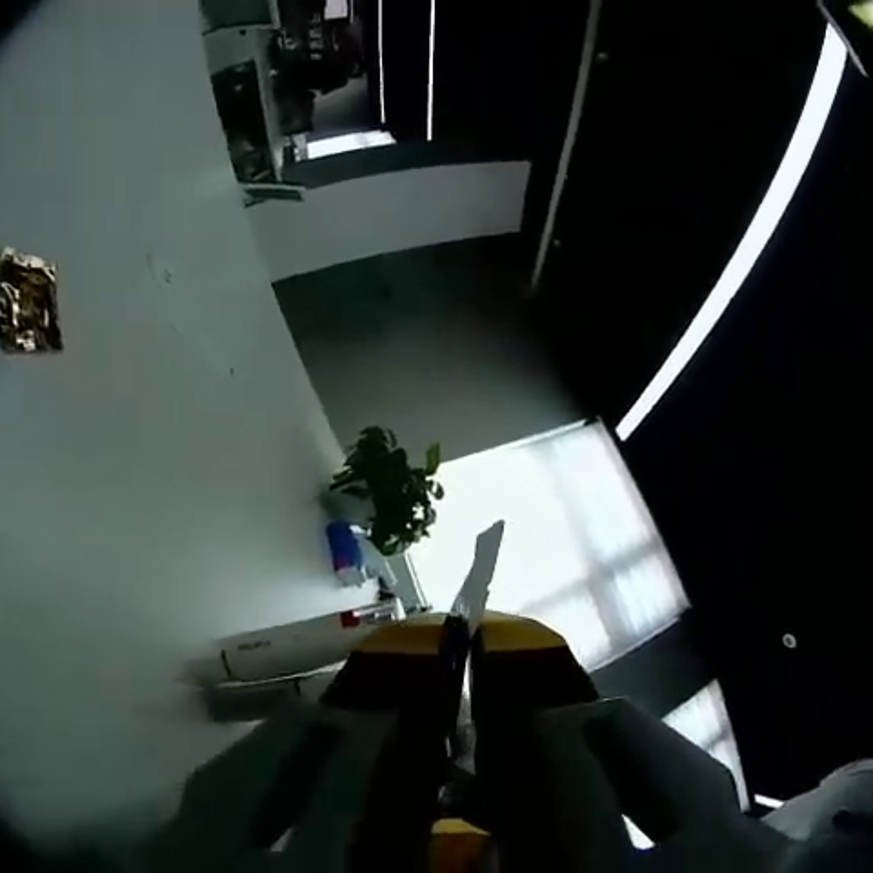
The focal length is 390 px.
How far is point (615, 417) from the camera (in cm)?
307.1
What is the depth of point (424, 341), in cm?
323.6
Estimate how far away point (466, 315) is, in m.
3.41
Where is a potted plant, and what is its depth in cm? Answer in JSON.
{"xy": [386, 495], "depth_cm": 106.9}
